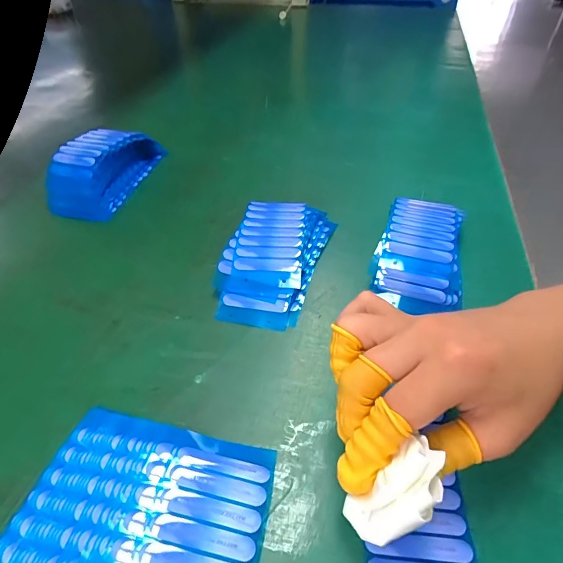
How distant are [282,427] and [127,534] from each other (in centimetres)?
9.7

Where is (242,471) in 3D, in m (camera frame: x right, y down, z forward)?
(-0.022, 0.105, 0.214)

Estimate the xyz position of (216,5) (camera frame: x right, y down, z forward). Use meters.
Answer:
(-0.181, -0.762, 1.071)

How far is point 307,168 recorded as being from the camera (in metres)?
0.464

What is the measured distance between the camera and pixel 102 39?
4.299 feet

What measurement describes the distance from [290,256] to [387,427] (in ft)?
0.546

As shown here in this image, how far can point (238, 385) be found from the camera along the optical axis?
26.1 centimetres

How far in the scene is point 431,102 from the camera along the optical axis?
56.5cm

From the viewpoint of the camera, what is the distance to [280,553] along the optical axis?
0.193m

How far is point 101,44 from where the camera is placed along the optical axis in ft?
4.366

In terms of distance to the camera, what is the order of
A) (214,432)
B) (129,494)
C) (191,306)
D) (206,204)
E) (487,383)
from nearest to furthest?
(487,383), (129,494), (214,432), (191,306), (206,204)

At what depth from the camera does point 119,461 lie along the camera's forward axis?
21.0cm

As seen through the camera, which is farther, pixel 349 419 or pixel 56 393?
pixel 56 393

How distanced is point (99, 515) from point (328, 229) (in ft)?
0.895

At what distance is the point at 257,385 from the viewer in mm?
260

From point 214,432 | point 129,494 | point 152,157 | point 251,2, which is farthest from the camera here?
point 251,2

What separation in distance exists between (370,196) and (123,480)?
0.350 meters

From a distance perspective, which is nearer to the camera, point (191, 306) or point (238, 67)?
point (191, 306)

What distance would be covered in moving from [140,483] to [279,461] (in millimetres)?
76

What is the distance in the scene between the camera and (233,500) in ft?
0.657

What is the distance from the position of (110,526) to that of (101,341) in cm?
13.6

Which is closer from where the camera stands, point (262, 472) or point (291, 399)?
point (262, 472)

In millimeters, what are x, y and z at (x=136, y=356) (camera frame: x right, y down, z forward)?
(-104, 54, 279)
